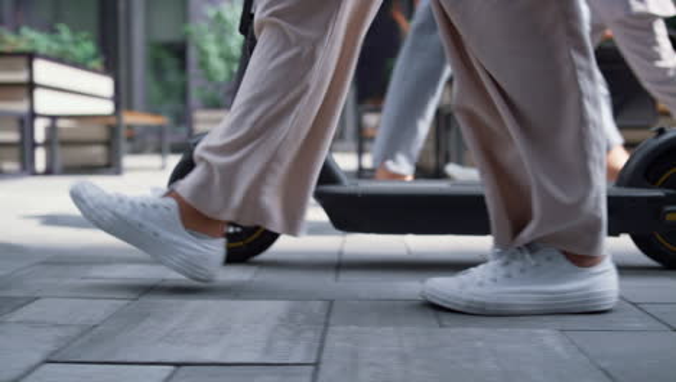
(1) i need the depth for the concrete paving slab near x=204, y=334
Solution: 1.54 meters
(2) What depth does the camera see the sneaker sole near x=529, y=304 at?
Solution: 1.67 meters
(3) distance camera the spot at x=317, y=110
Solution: 1.79 meters
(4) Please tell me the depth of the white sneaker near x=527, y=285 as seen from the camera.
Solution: 1.68 meters
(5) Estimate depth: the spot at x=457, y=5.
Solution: 1.62 meters
